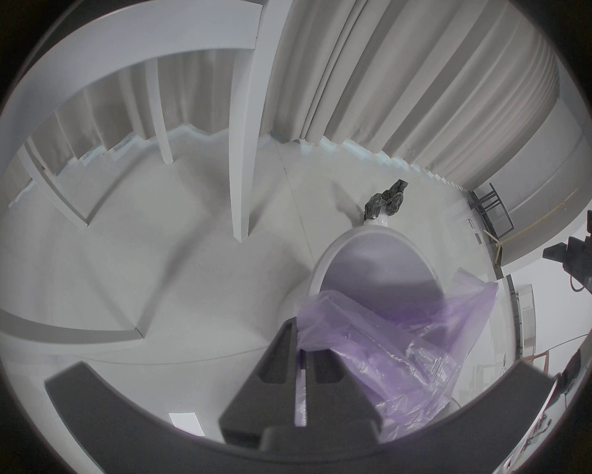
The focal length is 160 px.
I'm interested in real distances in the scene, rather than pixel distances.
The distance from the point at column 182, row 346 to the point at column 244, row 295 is 17.4cm.
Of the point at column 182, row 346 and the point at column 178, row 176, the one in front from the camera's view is the point at column 182, row 346.
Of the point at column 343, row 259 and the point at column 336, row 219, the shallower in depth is the point at column 343, row 259.
